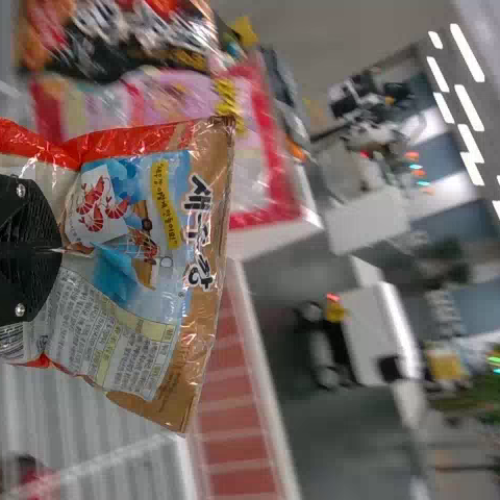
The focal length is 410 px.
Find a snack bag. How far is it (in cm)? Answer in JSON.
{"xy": [95, 41], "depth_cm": 39.7}
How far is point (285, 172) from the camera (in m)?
0.398
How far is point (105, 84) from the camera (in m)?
0.418
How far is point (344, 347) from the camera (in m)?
3.068
